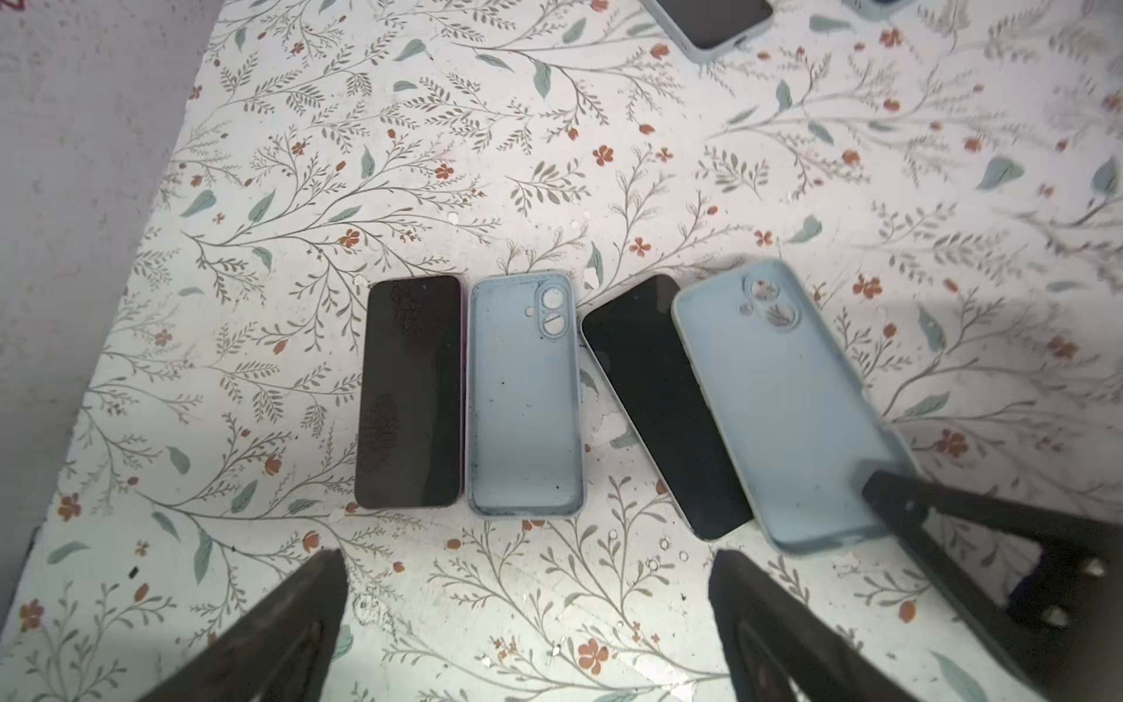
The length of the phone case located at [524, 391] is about 15.2cm.
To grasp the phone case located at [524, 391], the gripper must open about 7.4cm.
